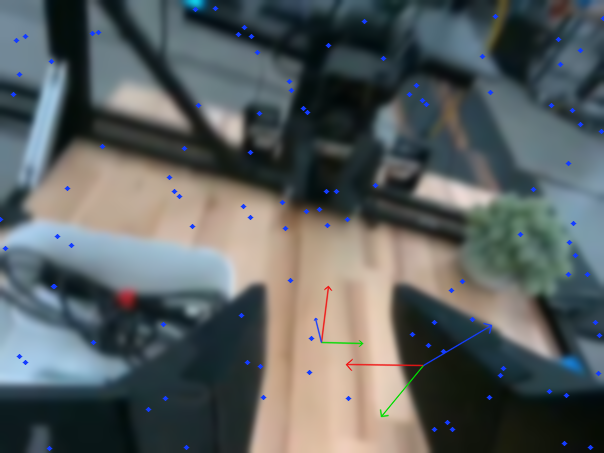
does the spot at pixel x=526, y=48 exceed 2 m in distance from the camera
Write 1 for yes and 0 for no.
1
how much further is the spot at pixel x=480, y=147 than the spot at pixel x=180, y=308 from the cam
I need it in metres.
2.47 m
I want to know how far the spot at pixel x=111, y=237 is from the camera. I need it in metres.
0.37 m
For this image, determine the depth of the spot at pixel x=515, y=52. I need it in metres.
3.73 m
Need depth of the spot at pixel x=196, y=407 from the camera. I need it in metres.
0.05 m
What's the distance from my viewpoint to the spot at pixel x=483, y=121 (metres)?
3.16 m
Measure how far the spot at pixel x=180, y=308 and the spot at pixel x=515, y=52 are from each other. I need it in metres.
4.29 m
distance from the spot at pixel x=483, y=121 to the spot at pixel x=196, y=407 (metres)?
3.52 m
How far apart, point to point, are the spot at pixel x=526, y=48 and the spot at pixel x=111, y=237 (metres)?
4.29 m
